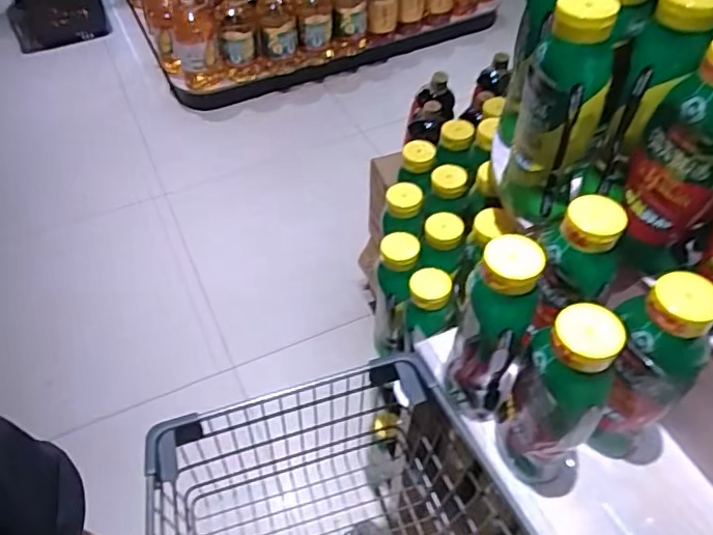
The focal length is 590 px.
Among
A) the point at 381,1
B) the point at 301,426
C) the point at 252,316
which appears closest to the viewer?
the point at 301,426

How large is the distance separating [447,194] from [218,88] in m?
2.009

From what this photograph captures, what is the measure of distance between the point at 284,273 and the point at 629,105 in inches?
68.83

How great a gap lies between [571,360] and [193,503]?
24.95 inches

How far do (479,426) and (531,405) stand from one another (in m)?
0.089

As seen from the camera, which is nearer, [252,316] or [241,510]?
[241,510]

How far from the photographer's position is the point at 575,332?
1.640 feet

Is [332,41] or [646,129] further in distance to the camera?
[332,41]

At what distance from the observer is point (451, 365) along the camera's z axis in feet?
2.361

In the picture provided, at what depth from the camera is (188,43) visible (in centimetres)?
254.0

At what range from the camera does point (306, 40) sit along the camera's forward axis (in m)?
2.651

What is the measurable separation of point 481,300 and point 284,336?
1.755 meters

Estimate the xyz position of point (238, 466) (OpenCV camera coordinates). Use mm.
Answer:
(-178, 300, 881)

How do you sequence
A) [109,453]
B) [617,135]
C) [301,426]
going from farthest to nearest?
[109,453]
[301,426]
[617,135]

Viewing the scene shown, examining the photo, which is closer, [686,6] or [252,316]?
[686,6]

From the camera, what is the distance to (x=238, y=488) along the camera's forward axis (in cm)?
92.7

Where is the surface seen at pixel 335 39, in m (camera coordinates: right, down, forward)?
(-0.100, -1.043, 2.703)

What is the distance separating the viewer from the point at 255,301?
7.422 ft

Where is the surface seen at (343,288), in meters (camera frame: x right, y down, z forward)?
(-0.048, 0.075, 2.076)

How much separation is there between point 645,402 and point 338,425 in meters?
0.452

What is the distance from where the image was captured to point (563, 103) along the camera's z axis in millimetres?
577

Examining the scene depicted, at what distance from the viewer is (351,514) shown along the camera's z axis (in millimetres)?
943

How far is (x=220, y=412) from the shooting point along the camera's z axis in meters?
0.732
